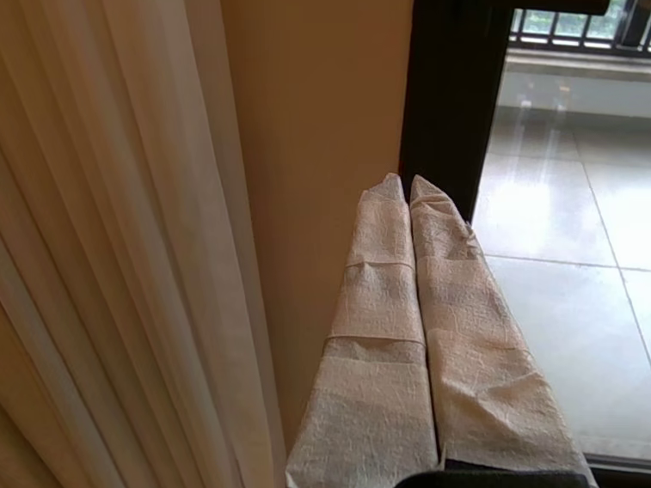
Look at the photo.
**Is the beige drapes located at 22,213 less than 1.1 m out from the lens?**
Yes

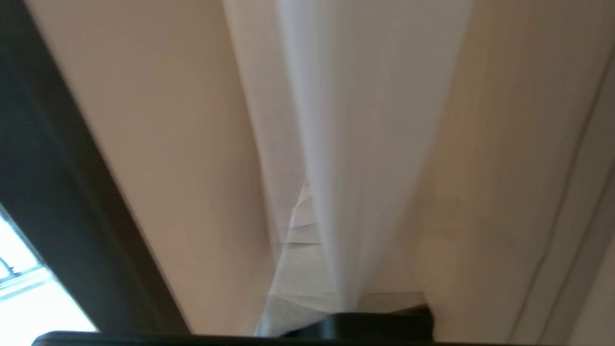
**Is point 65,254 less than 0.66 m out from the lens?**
Yes

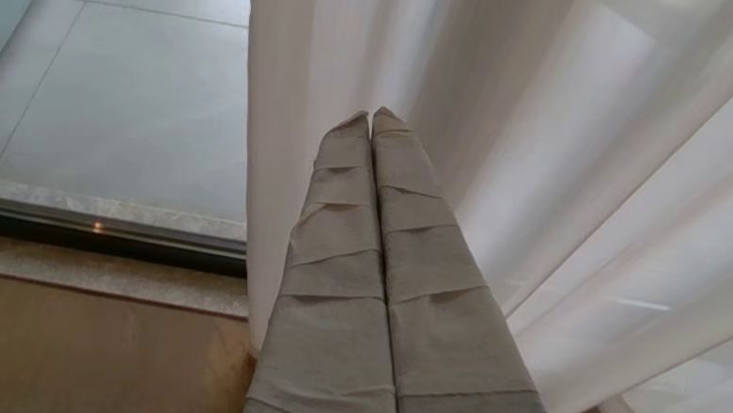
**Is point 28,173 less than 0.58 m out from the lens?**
No

